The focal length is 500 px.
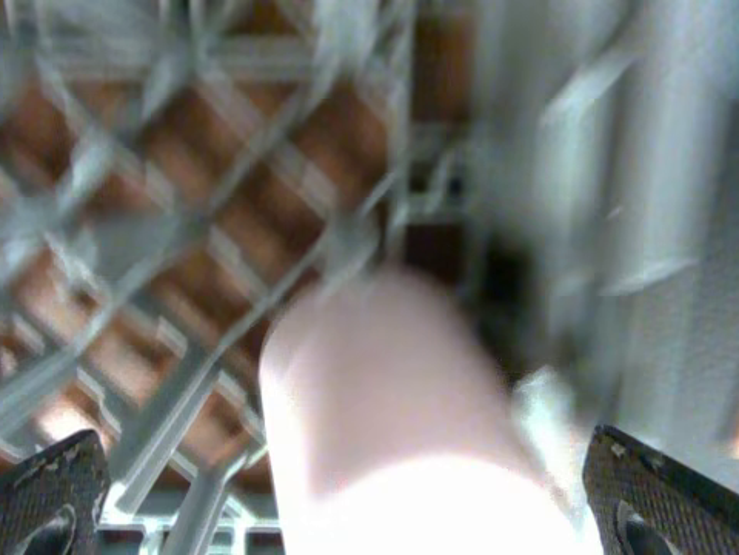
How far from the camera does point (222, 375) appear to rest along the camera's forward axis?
18.9 centimetres

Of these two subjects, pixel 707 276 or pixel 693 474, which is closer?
pixel 693 474

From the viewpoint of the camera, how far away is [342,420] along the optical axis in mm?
114

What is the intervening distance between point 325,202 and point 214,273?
4.9 cm

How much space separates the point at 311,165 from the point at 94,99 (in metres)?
0.077

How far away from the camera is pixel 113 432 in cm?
19.3

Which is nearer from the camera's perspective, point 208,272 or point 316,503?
point 316,503

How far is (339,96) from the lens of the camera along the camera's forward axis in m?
0.170

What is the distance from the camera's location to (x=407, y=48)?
16.7cm

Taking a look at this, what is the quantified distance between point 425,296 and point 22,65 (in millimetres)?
156

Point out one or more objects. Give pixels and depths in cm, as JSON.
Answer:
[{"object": "blurred cup", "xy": [393, 417], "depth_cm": 11.0}]

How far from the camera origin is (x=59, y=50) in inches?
6.38

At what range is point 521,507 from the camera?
104 millimetres

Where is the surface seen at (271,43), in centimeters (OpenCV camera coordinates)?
(-3.3, -7.7, 16.4)

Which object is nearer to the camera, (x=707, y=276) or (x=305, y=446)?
(x=305, y=446)

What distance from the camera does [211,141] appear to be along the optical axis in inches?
6.76

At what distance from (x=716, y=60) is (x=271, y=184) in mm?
162

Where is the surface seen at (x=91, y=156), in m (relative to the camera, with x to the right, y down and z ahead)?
(-0.098, -0.042, 0.171)
